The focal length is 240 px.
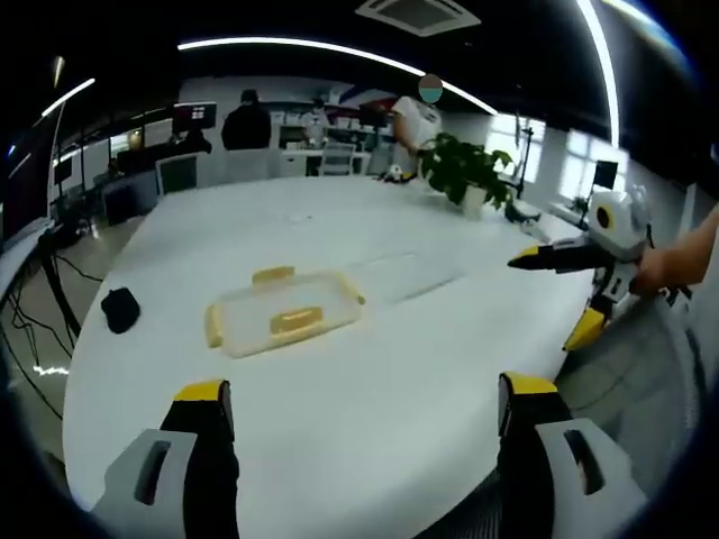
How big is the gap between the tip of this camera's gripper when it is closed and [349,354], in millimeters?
125

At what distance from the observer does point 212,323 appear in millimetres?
232

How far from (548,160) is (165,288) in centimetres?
553.5

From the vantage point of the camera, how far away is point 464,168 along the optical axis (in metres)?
0.700

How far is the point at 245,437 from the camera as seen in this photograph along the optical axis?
5.59 inches

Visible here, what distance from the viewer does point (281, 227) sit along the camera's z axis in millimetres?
509

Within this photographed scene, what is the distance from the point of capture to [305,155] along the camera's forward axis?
2.633 m

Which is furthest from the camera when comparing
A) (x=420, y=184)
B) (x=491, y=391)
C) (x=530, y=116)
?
(x=530, y=116)

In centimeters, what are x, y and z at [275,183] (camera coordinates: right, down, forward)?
(-38.3, -37.3, 92.6)

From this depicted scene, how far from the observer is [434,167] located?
776 millimetres

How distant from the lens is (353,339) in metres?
0.261

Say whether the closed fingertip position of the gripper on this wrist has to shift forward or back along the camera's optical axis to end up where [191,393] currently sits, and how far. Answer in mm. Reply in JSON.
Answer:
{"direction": "back", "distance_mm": 51}

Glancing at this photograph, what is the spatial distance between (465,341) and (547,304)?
0.242 m

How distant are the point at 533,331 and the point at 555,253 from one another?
0.422ft

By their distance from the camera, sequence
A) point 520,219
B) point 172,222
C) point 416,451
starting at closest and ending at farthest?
1. point 416,451
2. point 172,222
3. point 520,219

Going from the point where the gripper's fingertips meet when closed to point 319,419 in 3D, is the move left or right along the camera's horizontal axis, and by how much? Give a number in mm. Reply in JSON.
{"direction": "left", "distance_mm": 36}

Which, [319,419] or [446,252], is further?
[446,252]

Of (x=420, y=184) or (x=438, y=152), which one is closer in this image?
(x=438, y=152)

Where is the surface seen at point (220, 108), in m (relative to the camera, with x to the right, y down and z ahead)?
(-2.425, -2.727, 2.751)

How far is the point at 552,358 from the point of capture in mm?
242

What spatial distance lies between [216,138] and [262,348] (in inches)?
159.37

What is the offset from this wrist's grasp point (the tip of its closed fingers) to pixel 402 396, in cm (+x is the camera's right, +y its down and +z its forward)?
(3.8, 6.9, 7.7)

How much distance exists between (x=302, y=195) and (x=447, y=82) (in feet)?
15.538

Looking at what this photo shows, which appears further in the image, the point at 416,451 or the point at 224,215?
the point at 224,215

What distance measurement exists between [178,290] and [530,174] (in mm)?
5468

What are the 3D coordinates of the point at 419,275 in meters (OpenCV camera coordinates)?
(0.092, 0.008, 0.396)

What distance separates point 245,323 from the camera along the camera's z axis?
0.252 m
